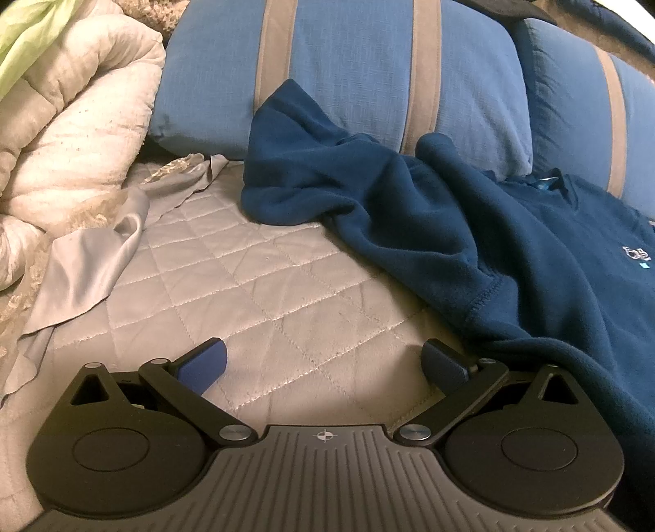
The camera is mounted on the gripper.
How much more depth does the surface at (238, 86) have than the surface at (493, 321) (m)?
0.200
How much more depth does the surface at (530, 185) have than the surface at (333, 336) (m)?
0.178
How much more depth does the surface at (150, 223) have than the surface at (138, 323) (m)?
0.109
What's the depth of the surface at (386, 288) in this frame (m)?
0.185
